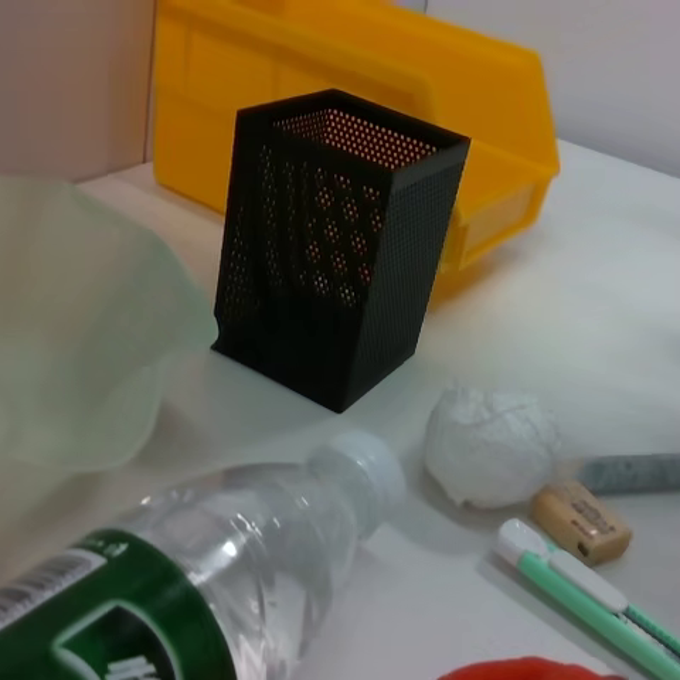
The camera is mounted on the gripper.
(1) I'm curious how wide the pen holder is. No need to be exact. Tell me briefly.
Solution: Around 10 cm, I'd say.
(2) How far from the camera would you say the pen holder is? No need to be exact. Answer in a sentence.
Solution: It's roughly 33 cm from the lens.
